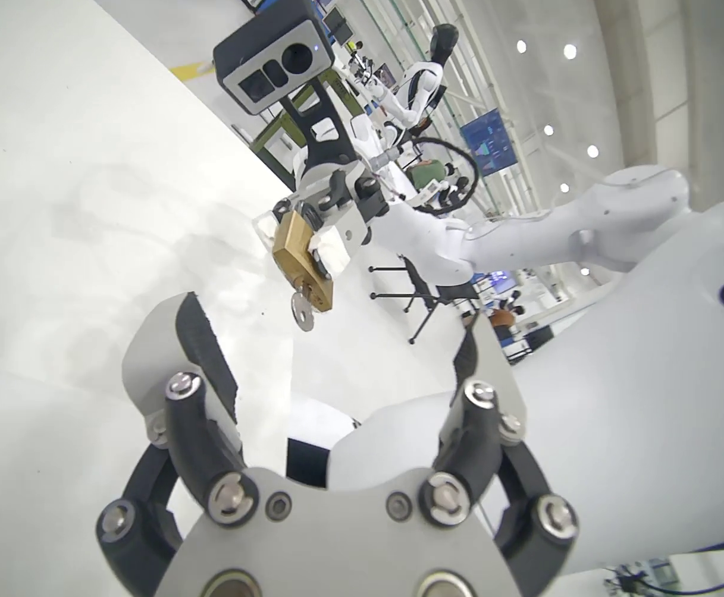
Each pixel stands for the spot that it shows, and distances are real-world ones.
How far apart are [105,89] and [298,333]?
1.191 m

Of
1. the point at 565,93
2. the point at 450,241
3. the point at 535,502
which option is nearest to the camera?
the point at 535,502

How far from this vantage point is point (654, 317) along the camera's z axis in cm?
24.3

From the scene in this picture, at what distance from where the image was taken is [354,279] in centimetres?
243.9

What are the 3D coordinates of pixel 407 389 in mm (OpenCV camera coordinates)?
(357, 714, 2219)

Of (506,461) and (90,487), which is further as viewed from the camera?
(90,487)

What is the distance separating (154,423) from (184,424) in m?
0.017

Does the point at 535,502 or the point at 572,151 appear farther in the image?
the point at 572,151

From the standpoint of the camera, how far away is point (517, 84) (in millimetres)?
4456

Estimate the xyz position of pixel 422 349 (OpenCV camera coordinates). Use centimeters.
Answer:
(64.3, 54.1, 304.6)

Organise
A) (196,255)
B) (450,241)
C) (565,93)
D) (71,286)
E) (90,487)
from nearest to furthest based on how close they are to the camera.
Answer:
(90,487), (71,286), (196,255), (450,241), (565,93)

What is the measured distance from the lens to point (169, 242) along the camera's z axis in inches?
11.49

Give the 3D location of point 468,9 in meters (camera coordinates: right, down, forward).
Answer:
(1.538, -4.140, 3.946)

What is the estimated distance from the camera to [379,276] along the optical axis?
3.091 meters

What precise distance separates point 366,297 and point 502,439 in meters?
2.383

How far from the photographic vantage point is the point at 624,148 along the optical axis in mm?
4238

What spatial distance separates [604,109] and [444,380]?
4613mm

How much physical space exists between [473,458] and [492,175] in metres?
5.934

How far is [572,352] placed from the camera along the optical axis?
0.947 ft

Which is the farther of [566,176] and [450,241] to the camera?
[566,176]

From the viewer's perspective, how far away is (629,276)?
29.7 cm

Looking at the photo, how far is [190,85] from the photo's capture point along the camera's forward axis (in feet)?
5.897

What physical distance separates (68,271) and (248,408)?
0.189 metres
